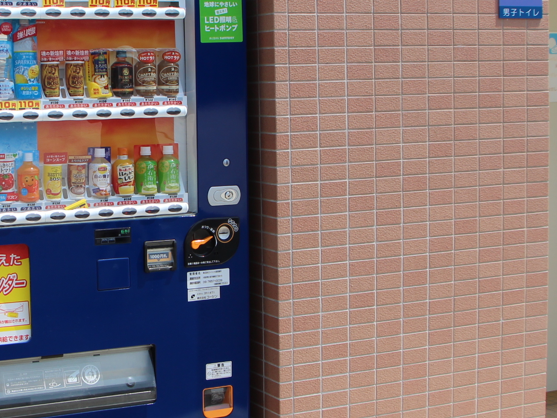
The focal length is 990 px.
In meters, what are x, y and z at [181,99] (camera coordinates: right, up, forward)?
(-0.39, 0.44, 3.97)

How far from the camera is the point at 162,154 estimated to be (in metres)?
4.01

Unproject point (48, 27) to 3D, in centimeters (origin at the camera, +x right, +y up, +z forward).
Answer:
(-90, 72, 383)

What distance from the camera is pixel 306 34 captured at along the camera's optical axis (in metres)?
4.14

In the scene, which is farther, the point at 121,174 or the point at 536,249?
the point at 536,249

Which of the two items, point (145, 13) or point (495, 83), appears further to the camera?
point (495, 83)

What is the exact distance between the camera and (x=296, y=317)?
13.7ft

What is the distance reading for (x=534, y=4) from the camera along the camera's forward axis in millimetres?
4731

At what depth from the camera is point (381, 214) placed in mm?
4372

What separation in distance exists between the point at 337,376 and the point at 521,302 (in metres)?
1.03

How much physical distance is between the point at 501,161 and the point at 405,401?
1.17 metres

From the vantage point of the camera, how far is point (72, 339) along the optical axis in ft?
12.5

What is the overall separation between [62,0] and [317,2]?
3.49 feet

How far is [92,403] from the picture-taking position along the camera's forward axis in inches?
152

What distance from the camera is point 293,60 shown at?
13.5 ft

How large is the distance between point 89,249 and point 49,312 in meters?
0.29

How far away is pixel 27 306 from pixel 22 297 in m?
0.04

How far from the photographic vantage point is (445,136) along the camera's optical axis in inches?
178

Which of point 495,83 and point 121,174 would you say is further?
point 495,83

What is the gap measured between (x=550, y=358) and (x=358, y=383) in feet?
7.97

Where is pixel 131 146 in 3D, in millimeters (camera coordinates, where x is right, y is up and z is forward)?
(-600, 254, 4010)
